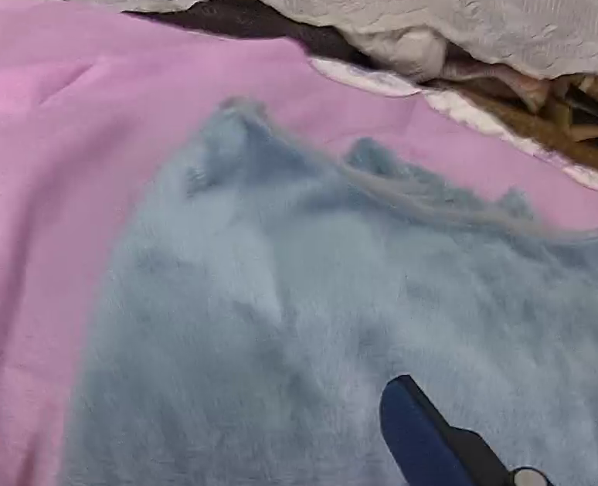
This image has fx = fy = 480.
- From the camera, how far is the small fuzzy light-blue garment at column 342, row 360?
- 15.6 cm
